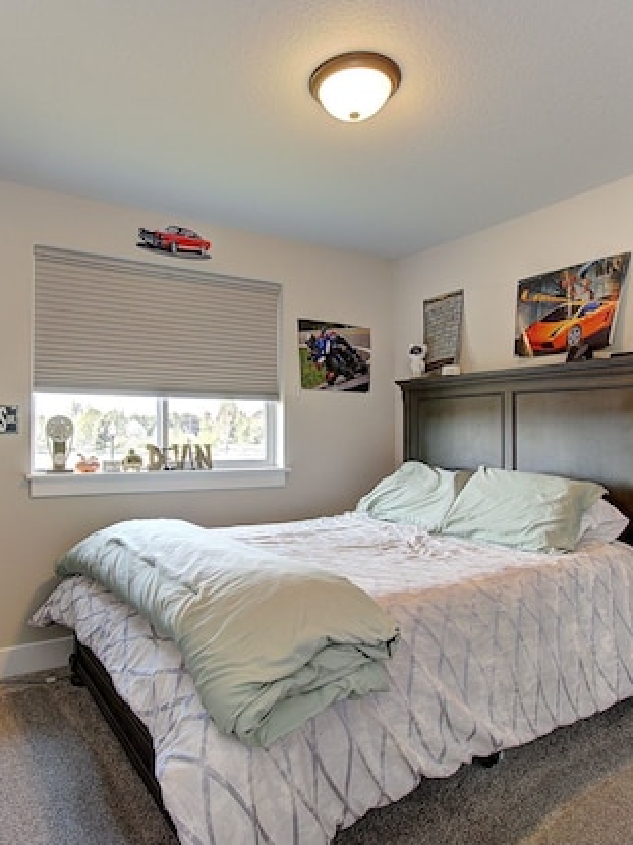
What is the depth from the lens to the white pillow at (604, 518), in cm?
259.2
